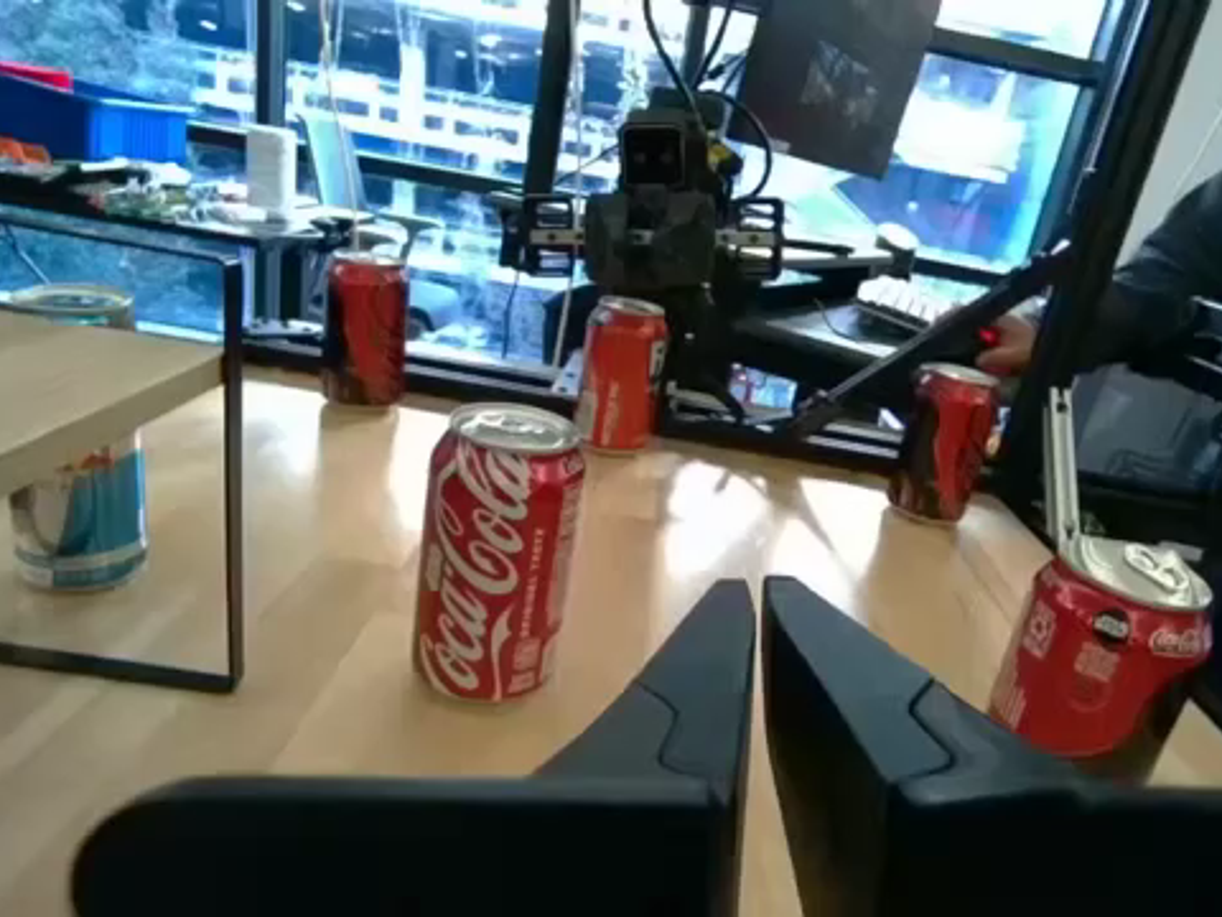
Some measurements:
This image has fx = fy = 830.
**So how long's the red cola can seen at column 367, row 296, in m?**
roughly 0.120 m

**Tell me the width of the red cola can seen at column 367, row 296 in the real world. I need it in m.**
roughly 0.058 m

